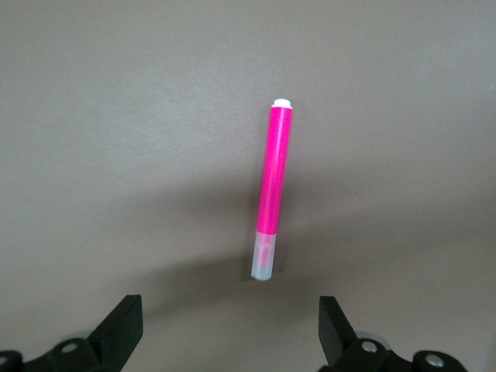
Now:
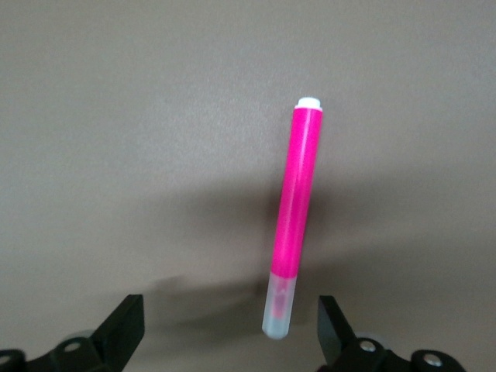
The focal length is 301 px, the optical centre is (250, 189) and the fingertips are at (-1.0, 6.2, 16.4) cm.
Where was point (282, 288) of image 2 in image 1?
[266, 242]
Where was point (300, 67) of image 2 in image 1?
[274, 75]
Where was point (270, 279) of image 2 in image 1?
[256, 237]
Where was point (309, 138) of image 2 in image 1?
[283, 130]
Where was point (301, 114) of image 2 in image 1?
[277, 112]
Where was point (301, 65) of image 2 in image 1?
[275, 73]
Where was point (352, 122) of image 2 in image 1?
[314, 117]
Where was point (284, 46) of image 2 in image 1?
[261, 58]
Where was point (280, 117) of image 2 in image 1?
[260, 113]
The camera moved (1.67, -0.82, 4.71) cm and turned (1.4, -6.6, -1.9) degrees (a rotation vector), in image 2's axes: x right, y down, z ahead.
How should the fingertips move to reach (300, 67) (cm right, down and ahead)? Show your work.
In image 1: (274, 75)
Lens distortion: small
Without the rotation = (274, 75) rotated by (-1.4, 6.6, 1.9) degrees = (313, 83)
Parallax in y = 83 - 67 = 16 px
Pixels from centre = 83 - 189 = -106 px
Depth = (focal length × move down - pixels from centre × move ahead) / parallax = (301 × (-0.82) - (-106) × 4.71) / 16 = (-246.82 - (-499.26)) / 16 = 252.44 / 16 = 15.8 cm
Right of the camera = (x - centre x) × depth / focal length = (300 - 250) × 15.8 / 301 = 2.6 cm
Down from the camera = (y - centre y) × depth / focal length = (67 - 189) × 15.8 / 301 = -6.4 cm
Offset = (right, down, depth) - fingertips = (2.6, -6.4, 15.8) - (-1.0, 6.2, 16.4) = (3.6, -12.6, -0.6) cm
Would the fingertips close on that exact spot? no
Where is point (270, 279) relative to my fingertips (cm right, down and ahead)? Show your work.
In image 1: (256, 237)
Lens distortion: small
Without the rotation = (256, 237) rotated by (-1.4, 6.6, 1.9) degrees = (289, 246)
Parallax in y = 246 - 279 = -33 px
Pixels from centre = 246 - 189 = 57 px
Depth = (focal length × move down - pixels from centre × move ahead) / parallax = (301 × (-0.82) - 57 × 4.71) / (-33) = (-246.82 - 268.47) / (-33) = -515.29 / (-33) = 15.6 cm
Right of the camera = (x - centre x) × depth / focal length = (270 - 250) × 15.6 / 301 = 1.0 cm
Down from the camera = (y - centre y) × depth / focal length = (279 - 189) × 15.6 / 301 = 4.7 cm
Offset = (right, down, depth) - fingertips = (1.0, 4.7, 15.6) - (-1.0, 6.2, 16.4) = (2.0, -1.5, -0.8) cm
Would the fingertips close on that exact spot? maybe
